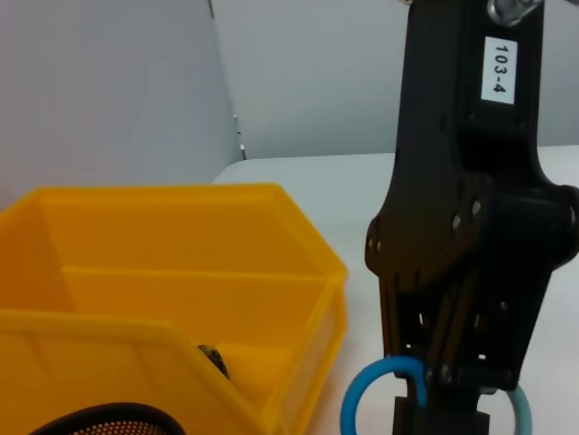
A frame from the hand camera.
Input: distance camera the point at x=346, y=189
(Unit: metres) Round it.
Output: ~0.66 m.
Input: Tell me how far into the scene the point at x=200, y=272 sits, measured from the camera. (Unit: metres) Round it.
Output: ~0.44 m.
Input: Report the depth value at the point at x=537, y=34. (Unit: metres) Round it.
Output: ~0.21 m.
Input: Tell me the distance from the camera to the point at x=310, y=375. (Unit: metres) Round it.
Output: ~0.36 m.
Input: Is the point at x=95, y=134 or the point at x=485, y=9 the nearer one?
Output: The point at x=485, y=9.
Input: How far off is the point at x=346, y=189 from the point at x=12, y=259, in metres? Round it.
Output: ~0.33 m.
